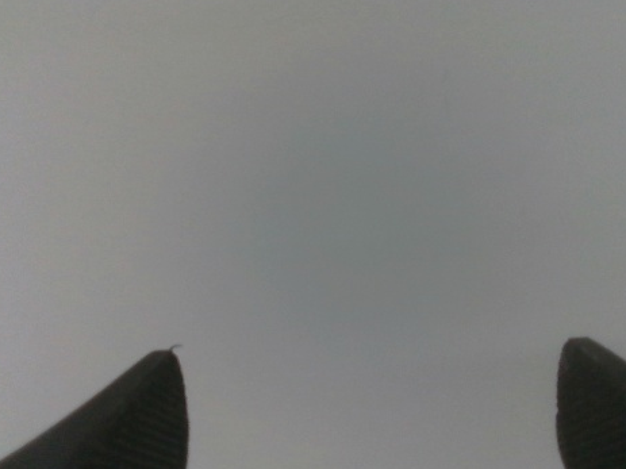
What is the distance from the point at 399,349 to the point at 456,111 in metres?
0.116

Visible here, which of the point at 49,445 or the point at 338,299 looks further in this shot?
the point at 338,299

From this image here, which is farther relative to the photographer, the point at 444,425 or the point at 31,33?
the point at 31,33

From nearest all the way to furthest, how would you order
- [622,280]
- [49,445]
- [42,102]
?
[49,445], [622,280], [42,102]

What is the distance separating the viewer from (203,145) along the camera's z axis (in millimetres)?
296

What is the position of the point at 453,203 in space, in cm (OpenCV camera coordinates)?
(6.7, -1.5, 28.6)

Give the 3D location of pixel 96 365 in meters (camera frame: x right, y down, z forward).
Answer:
(-0.100, 0.061, 0.294)

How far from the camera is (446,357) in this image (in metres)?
0.284

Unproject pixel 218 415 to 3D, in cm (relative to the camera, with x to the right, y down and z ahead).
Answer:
(-4.4, 8.4, 28.9)

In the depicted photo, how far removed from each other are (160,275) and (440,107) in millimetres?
154

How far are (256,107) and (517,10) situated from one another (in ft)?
0.436

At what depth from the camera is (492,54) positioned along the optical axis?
0.286 m

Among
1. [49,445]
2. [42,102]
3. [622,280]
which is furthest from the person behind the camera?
[42,102]

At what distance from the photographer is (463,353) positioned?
284 mm

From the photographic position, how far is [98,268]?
296 mm

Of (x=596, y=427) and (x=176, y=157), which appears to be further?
(x=176, y=157)

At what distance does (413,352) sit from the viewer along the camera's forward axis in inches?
11.23

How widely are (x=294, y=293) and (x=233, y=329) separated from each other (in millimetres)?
33

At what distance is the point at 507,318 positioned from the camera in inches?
11.17

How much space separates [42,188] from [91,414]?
23.3 centimetres

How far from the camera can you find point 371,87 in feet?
0.951

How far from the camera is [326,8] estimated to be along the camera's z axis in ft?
0.964

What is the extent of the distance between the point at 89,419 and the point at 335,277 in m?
0.202
